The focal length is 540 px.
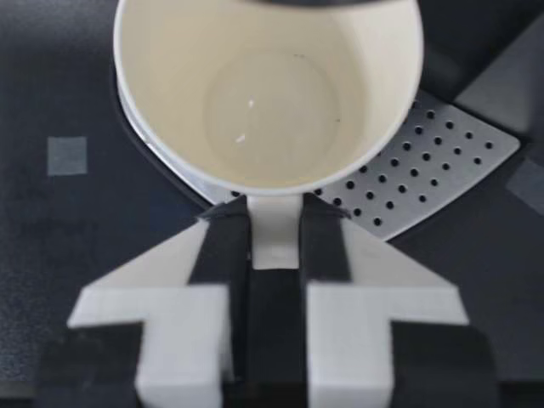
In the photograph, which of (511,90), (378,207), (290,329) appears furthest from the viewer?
(290,329)

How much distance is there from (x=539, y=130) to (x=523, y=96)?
26 mm

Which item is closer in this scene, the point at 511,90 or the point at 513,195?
the point at 511,90

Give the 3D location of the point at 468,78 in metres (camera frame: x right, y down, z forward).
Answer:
(0.077, -0.051, 0.208)

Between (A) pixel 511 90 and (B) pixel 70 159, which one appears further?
(B) pixel 70 159

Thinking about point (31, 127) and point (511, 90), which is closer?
point (511, 90)

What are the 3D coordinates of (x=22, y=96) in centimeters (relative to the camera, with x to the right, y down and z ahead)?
(-12.3, -5.7, 26.8)

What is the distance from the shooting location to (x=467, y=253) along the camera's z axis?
0.259 metres

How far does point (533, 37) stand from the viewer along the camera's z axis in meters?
0.166

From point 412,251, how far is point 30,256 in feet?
0.601

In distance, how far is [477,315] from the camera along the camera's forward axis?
255 mm

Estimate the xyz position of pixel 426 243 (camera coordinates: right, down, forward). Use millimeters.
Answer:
(75, 15, 259)

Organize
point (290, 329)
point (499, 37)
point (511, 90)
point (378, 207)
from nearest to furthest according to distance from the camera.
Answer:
point (499, 37), point (511, 90), point (378, 207), point (290, 329)

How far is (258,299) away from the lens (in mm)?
258

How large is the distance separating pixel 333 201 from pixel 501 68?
0.271 feet

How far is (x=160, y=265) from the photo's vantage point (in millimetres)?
80

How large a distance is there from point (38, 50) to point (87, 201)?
0.081 meters

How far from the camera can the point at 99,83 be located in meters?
0.269

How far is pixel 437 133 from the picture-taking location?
0.762 feet

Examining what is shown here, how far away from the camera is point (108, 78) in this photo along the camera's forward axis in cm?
27.0

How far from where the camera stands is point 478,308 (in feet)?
0.838

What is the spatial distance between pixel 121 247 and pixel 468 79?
0.171 m

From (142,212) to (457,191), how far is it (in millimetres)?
145
